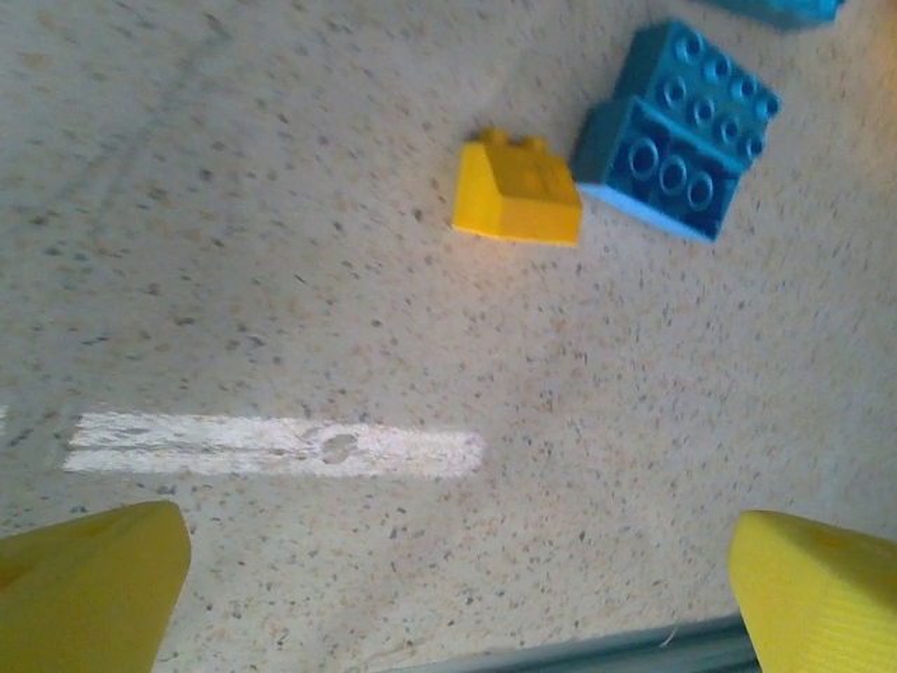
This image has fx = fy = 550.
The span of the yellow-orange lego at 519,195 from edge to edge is 0.039 m.
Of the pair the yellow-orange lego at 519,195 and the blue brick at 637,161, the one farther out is the blue brick.
